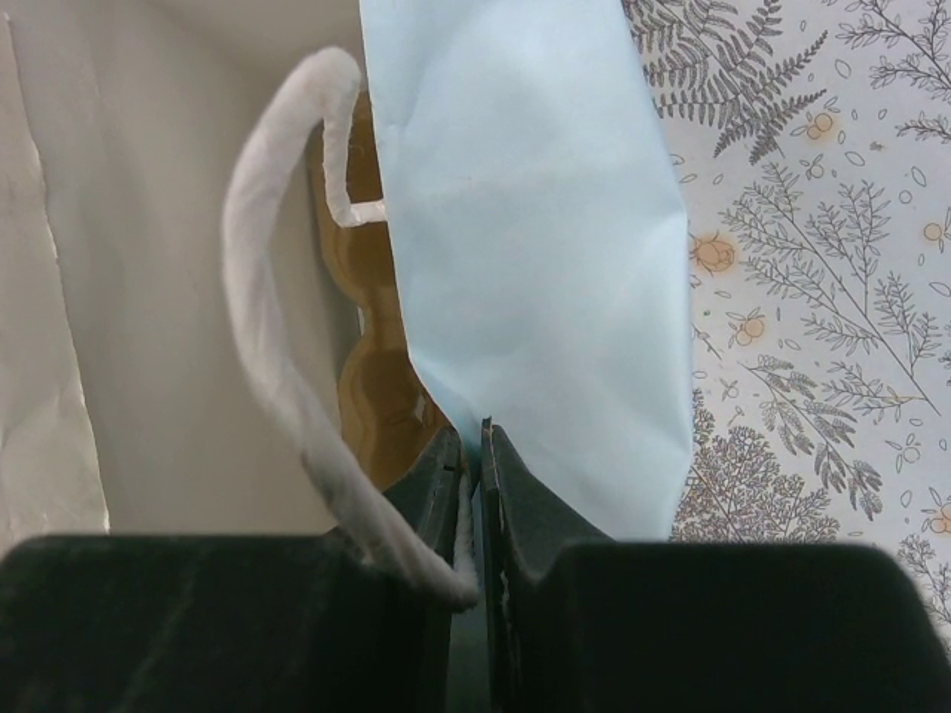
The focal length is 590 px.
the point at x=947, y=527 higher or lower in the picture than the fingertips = lower
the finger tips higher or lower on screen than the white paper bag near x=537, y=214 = lower
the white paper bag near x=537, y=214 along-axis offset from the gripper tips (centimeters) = 4
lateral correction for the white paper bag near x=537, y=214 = right
